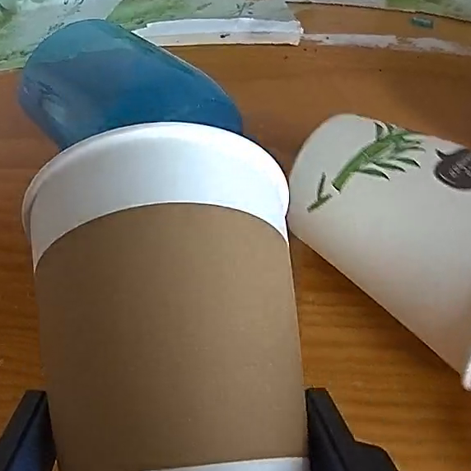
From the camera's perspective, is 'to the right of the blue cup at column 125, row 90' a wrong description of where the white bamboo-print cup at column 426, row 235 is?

no

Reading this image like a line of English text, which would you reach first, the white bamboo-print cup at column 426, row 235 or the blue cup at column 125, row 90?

the blue cup

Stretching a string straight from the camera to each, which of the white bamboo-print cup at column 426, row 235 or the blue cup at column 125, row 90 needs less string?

the white bamboo-print cup

